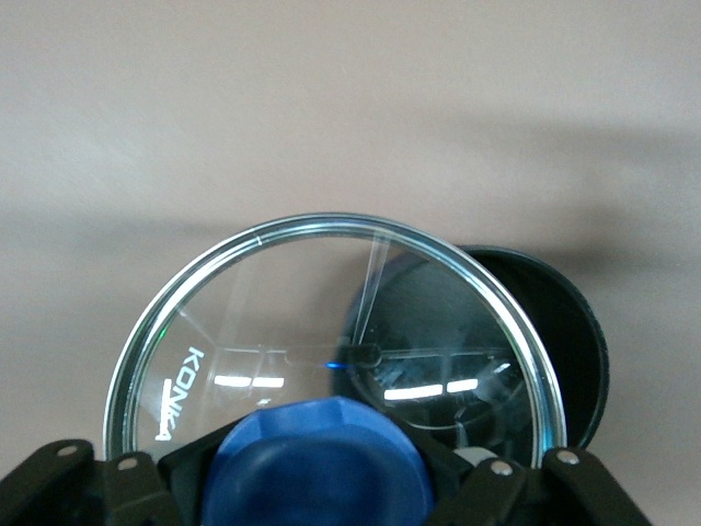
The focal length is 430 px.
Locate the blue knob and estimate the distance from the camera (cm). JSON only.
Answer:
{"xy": [319, 466], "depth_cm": 11.6}

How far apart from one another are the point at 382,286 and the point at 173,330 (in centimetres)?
13.4

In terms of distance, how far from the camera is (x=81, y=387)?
33.4cm

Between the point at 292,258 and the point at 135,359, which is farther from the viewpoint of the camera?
the point at 292,258

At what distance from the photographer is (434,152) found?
0.317 meters

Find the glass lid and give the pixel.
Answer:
[330,363]

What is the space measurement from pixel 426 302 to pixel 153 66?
258 millimetres

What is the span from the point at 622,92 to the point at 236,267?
0.313 m

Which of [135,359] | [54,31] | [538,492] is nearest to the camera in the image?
[538,492]

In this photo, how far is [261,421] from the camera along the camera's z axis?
12.0 centimetres

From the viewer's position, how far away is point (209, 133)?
312 millimetres

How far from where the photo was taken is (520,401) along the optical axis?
0.639ft

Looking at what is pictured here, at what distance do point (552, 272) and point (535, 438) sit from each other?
0.111 m

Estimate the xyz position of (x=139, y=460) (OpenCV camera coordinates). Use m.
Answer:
(-0.053, 0.048, 0.105)

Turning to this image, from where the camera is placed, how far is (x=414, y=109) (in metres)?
0.313

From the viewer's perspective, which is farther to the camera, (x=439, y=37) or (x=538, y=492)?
(x=439, y=37)

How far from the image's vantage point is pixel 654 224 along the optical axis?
328 millimetres

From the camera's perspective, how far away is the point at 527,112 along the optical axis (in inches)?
12.41

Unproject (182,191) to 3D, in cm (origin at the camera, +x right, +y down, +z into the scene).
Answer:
(-12.9, -5.7, 31.7)
